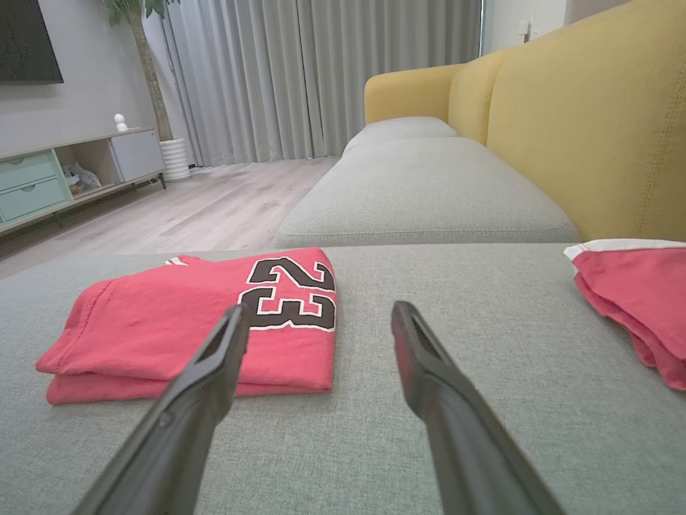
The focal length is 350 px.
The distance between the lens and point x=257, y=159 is 3.822 metres.
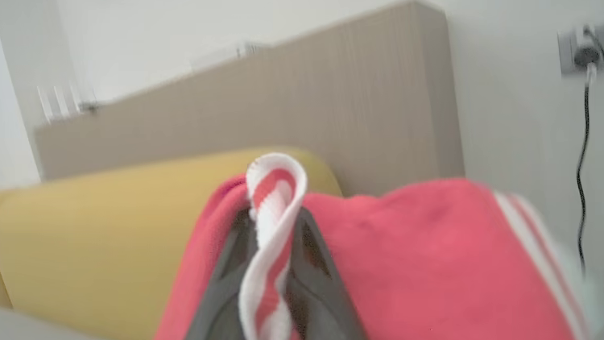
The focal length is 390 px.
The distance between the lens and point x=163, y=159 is 1.102 metres.
